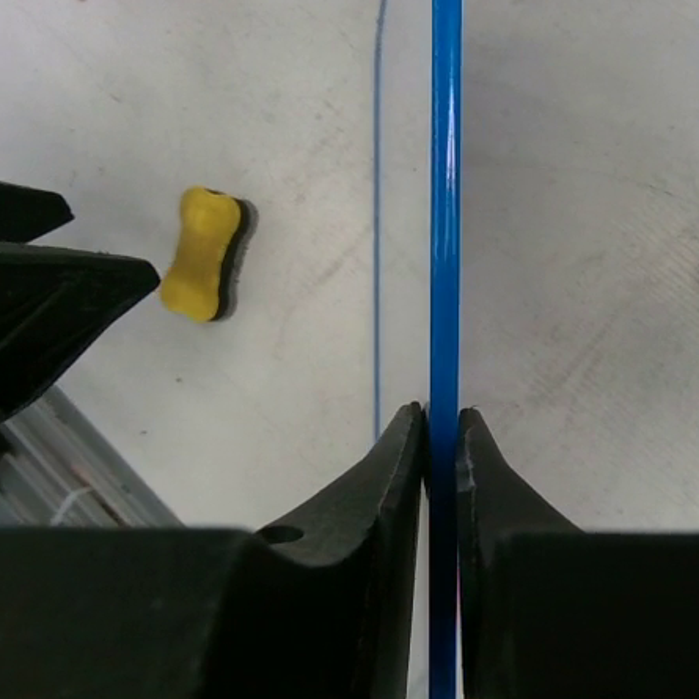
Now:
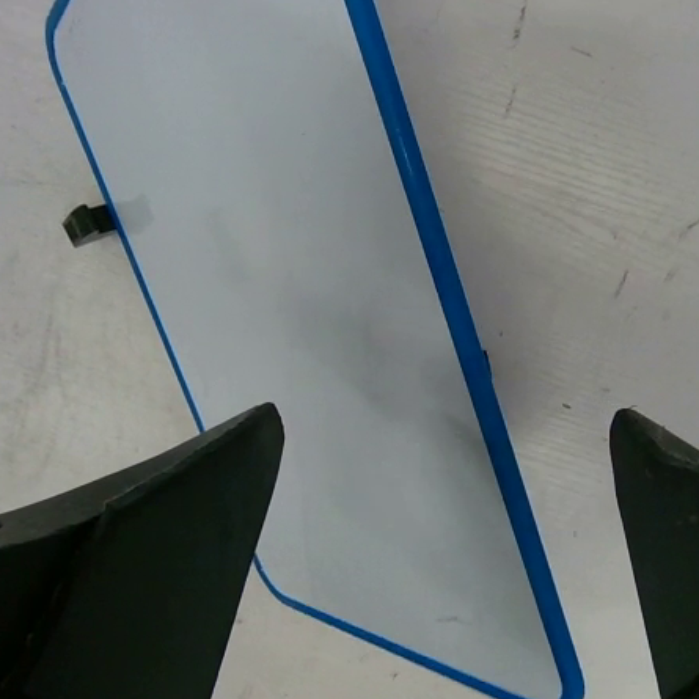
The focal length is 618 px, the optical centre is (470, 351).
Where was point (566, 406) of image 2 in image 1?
out of view
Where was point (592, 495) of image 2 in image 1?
out of view
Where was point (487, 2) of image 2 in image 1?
out of view
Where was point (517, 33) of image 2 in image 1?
out of view
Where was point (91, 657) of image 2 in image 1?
on the gripper
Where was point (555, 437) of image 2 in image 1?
out of view
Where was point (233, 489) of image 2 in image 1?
on the gripper
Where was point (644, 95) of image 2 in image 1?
out of view
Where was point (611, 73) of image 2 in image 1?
out of view
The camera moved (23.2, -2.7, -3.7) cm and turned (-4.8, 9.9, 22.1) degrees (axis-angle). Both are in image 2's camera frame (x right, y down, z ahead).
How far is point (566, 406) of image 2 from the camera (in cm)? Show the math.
Match in image 1: out of view, so can't triangulate
Depth by eye ≈ 32.7 cm
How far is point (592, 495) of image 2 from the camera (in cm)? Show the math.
Match in image 1: out of view, so can't triangulate
Depth by eye ≈ 33.8 cm
